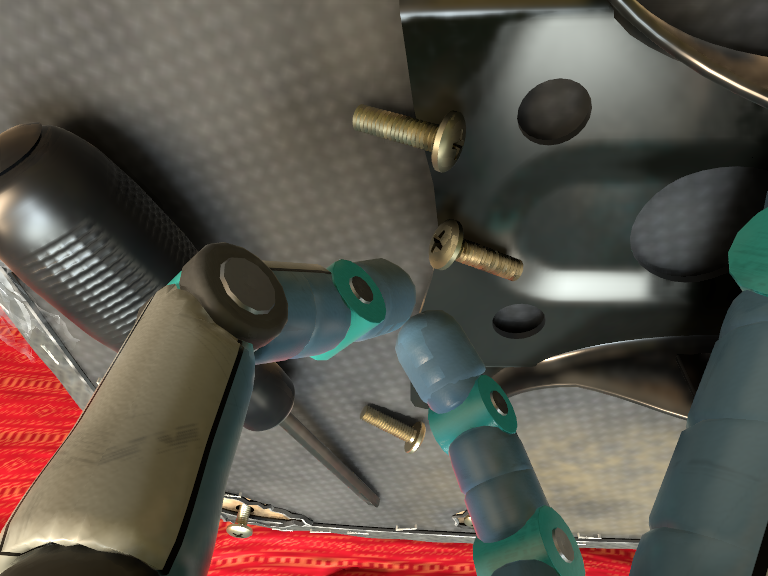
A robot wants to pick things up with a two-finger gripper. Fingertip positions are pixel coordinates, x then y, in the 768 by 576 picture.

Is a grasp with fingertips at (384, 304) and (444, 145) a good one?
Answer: No

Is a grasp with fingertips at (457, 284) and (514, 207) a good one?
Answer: Yes

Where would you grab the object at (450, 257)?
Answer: [[432, 307], [499, 147]]

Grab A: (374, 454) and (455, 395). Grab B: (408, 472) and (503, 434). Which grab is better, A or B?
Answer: A

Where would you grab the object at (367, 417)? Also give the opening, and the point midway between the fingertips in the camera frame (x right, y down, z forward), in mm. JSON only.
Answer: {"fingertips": [[365, 446], [461, 403]], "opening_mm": 49, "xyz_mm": [10, 53, 220]}

